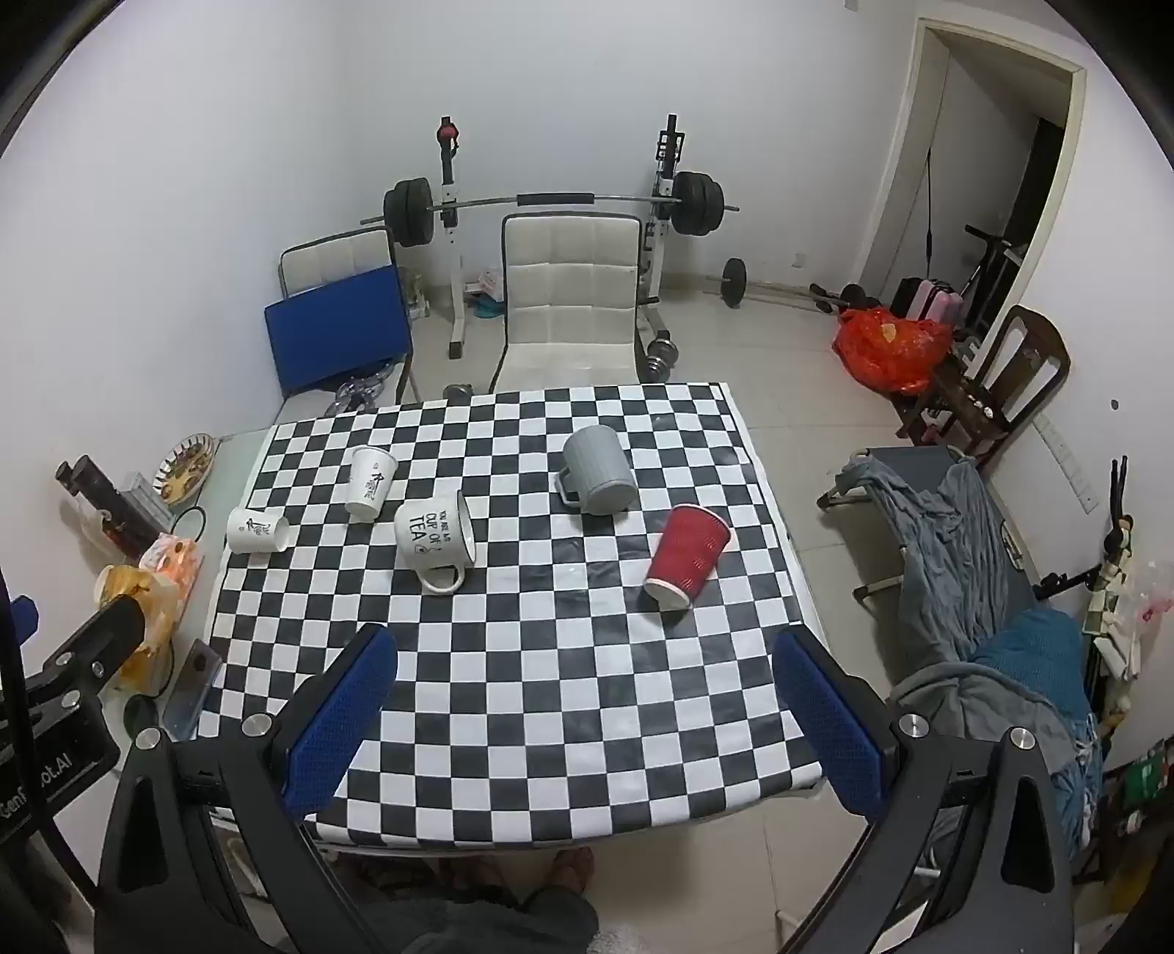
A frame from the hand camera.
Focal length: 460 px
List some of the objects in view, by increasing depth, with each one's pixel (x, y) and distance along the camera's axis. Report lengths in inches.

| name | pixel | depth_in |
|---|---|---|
| white mug | [432, 533] | 20.7 |
| white paper cup | [248, 530] | 21.2 |
| red paper cup | [690, 544] | 21.5 |
| gray mug | [596, 478] | 23.6 |
| white paper cup | [373, 470] | 24.0 |
| white chair | [317, 263] | 44.5 |
| blue board | [329, 330] | 46.6 |
| white chair | [571, 278] | 48.8 |
| barbell | [696, 203] | 65.4 |
| red plastic bag | [886, 353] | 72.5 |
| pink suitcase | [932, 300] | 73.9 |

